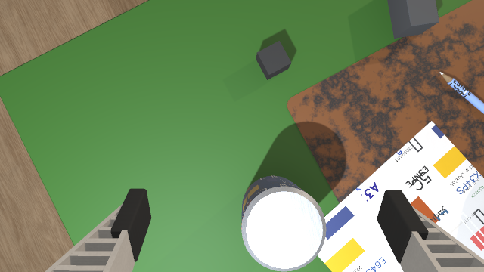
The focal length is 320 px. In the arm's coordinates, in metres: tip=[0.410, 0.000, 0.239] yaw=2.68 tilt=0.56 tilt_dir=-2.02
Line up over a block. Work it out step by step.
Block: at (273, 60)
Going straight down, the gripper lands at: (250, 165)
Gap right in the image ≈ 0.025 m
Gap up in the image ≈ 0.121 m
Image right, in the arm's axes = (cos(yaw), sin(yaw)) = (cos(2.68), sin(2.68)) = (-0.895, 0.445)
Image up, in the arm's axes = (-sin(yaw), cos(yaw)) = (-0.445, -0.895)
Move = gap right * image right + gap up * image up = 0.025 * (-0.895, 0.445) + 0.121 * (-0.445, -0.895) = (-0.076, -0.097) m
Goal = tip + move = (0.410, 0.000) + (-0.076, -0.097) = (0.334, -0.097) m
Distance to move = sqrt((-0.076)^2 + (-0.097)^2) = 0.123 m
Lined up before moving (within 0.02 m)? 0.123 >= 0.02, so no
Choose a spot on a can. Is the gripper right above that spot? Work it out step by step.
Can: at (281, 224)
Going straight down, the gripper lands at: (250, 165)
Gap right in the image ≈ 0.024 m
Gap up in the image ≈ -0.044 m
Image right, in the arm's axes = (cos(yaw), sin(yaw)) = (cos(2.68), sin(2.68)) = (-0.895, 0.445)
Image up, in the arm's axes = (-sin(yaw), cos(yaw)) = (-0.445, -0.895)
Move = gap right * image right + gap up * image up = 0.024 * (-0.895, 0.445) + (-0.044) * (-0.445, -0.895) = (-0.002, 0.050) m
Goal = tip + move = (0.410, 0.000) + (-0.002, 0.050) = (0.408, 0.050) m
Distance to move = sqrt((-0.002)^2 + 0.050^2) = 0.050 m
Lined up (within 0.02 m)? 0.050 >= 0.02, so no
